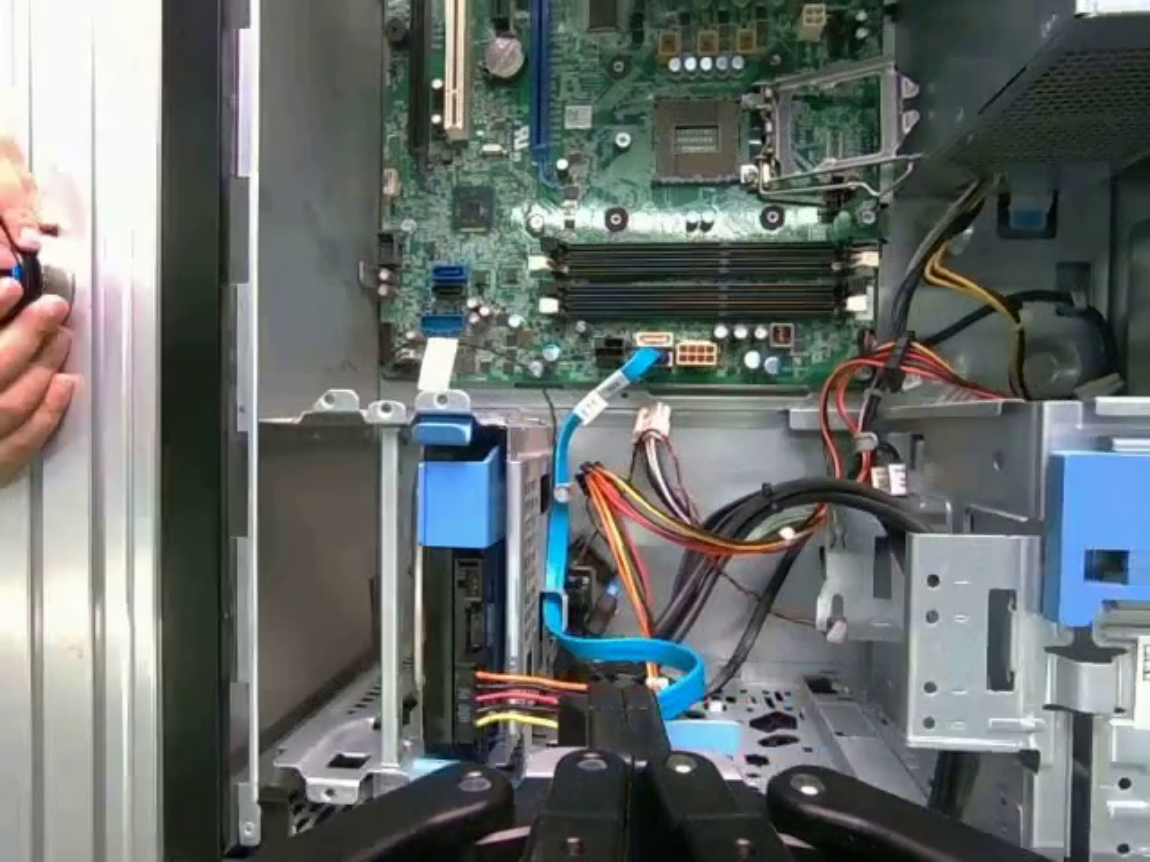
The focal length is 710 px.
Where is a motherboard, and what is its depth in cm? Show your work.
Pixel: (620, 175)
Edge pixels: (383, 191), (885, 194)
Size in the image = √((885 - 383)² + (194 - 191)²) = 502 px
True size ≈ 24.0 cm
Depth = focal length × true size / size in the image = 710 × 24.0 / 502 = 33.9 cm
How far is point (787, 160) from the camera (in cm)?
33.2
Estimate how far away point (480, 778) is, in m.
0.10
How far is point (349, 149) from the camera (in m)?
0.33
